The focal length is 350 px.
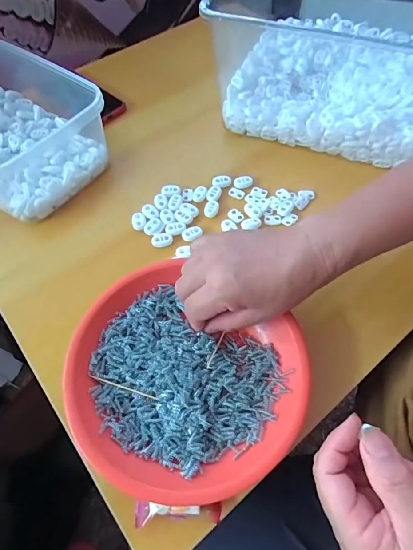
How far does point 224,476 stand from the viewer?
246 millimetres

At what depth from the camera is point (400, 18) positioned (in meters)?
0.859

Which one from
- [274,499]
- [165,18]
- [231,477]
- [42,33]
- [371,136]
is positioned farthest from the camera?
[165,18]

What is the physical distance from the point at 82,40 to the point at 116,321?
818mm

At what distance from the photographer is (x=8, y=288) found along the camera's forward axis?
13.94 inches

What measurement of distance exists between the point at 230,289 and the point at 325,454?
123 millimetres

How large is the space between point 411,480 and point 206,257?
0.193m

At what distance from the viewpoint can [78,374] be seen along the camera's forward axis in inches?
11.19

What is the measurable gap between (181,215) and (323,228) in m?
0.172

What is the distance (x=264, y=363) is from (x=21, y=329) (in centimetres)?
23.0

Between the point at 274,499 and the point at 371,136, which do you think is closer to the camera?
the point at 274,499

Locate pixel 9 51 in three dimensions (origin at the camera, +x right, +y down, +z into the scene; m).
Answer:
(-0.247, -0.280, 0.435)

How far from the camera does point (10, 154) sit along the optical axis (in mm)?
413

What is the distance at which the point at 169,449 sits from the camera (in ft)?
0.865

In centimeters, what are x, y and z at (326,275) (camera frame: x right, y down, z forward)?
(8.8, 0.1, 25.5)

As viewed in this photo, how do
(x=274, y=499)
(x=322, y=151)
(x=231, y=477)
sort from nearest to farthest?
(x=231, y=477) → (x=274, y=499) → (x=322, y=151)

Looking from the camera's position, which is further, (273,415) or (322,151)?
(322,151)

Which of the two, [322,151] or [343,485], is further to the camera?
[322,151]

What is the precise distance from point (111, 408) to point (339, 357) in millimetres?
206

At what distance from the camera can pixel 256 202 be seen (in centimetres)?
39.5

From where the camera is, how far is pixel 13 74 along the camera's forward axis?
468mm

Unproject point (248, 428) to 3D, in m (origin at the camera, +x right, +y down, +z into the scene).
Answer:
(0.033, 0.120, 0.271)

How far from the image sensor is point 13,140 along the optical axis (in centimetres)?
41.8
